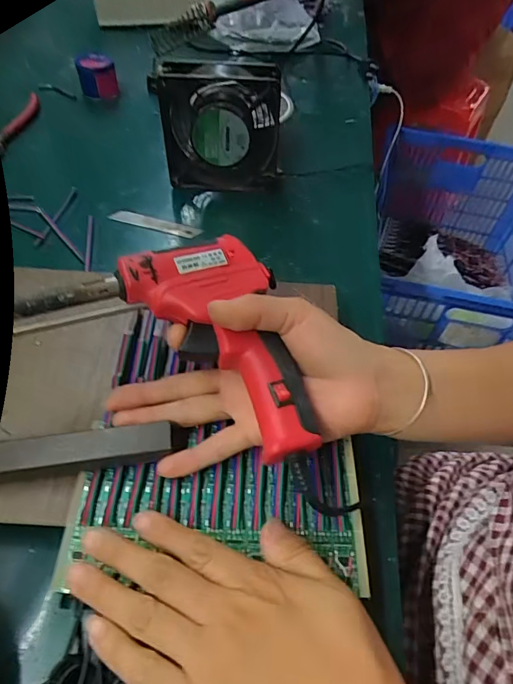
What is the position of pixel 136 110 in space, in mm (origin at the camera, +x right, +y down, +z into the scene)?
(-161, -312, 607)

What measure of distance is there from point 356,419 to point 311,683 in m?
0.131

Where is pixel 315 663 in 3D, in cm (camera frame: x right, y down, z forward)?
(2.5, 13.3, 18.6)

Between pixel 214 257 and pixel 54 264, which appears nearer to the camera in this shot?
pixel 214 257

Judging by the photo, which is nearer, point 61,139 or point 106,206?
point 106,206

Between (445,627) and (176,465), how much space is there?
0.693 feet

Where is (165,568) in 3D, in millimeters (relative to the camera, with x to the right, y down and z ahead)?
(-45, 113, 225)

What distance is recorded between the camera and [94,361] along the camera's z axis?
1.065 feet

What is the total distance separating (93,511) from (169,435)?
6.0 centimetres

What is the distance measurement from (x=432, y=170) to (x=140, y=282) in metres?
1.265

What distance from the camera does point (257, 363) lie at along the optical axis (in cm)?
25.7

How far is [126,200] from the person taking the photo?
499 mm

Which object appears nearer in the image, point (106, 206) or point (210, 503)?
point (210, 503)

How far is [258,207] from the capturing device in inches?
19.76

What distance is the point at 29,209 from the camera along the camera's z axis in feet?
1.583

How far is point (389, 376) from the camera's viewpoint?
0.271 meters

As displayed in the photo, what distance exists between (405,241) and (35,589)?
1.340 metres

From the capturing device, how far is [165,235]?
0.466 m

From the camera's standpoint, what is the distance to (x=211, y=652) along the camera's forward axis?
196 mm

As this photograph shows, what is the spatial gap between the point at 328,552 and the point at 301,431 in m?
0.072

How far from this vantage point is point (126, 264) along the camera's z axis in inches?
10.69

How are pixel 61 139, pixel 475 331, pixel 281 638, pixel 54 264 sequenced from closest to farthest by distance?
pixel 281 638, pixel 54 264, pixel 61 139, pixel 475 331

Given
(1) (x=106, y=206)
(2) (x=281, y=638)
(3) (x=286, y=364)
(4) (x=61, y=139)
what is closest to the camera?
(2) (x=281, y=638)
